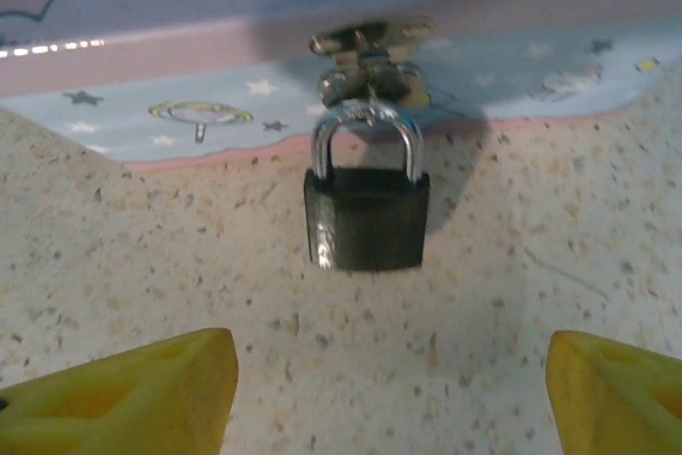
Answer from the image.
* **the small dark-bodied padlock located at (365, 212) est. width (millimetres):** 31
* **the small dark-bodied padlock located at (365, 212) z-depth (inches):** 5
